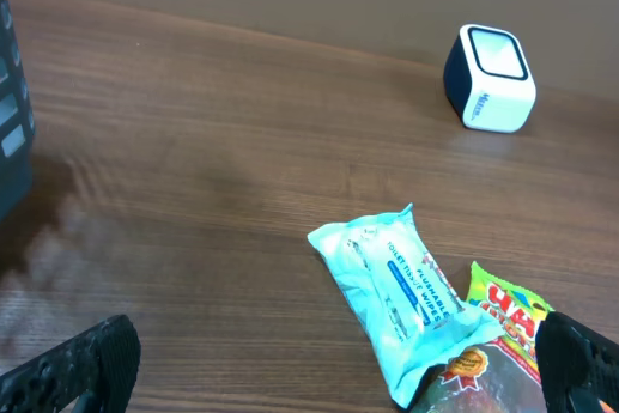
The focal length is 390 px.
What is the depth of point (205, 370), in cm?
21.8
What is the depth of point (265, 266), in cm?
27.7
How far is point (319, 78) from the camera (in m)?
0.500
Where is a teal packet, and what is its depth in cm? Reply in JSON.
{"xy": [423, 325], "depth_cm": 22.0}
